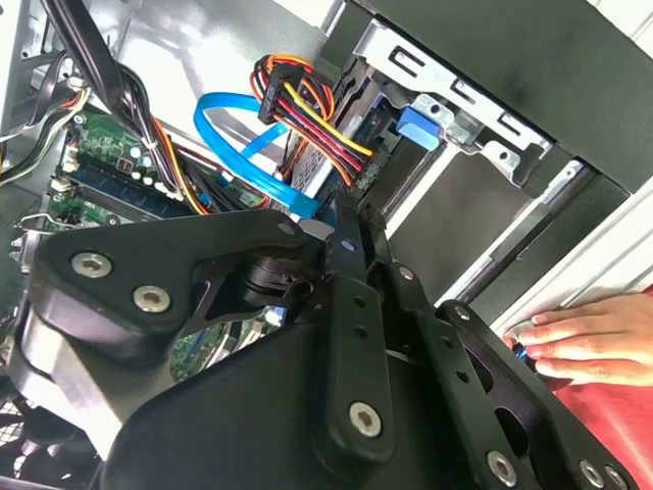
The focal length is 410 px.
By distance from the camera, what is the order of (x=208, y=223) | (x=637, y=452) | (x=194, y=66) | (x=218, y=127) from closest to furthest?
(x=208, y=223) < (x=194, y=66) < (x=218, y=127) < (x=637, y=452)

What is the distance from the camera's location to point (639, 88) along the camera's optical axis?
0.136 meters

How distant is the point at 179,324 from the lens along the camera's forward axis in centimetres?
7.1

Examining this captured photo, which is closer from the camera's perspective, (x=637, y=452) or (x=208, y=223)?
(x=208, y=223)

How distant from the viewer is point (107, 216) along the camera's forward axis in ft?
1.101

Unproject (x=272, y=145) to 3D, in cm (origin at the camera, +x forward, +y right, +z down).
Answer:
(31.3, -4.0, -7.5)

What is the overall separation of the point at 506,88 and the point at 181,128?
9.85 inches

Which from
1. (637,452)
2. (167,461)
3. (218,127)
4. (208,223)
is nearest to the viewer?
(167,461)

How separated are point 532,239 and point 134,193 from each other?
0.271 meters

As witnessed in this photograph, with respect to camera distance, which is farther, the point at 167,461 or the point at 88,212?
the point at 88,212

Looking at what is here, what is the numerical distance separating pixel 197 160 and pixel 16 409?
0.260 m

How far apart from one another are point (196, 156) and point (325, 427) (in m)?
0.286

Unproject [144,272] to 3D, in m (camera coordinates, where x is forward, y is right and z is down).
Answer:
(0.077, -0.034, 0.006)

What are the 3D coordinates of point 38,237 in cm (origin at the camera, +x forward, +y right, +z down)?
(32.9, -23.6, -0.4)

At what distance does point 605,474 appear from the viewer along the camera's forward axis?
83 mm

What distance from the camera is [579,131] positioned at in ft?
0.471

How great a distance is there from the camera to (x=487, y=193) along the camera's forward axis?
0.224m

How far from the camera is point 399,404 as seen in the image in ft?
0.268

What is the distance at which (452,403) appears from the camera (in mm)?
78

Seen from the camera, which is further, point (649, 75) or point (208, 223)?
point (649, 75)

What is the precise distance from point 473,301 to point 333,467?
14.1cm

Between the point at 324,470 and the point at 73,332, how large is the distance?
0.157 ft

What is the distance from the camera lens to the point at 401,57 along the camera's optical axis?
134 millimetres
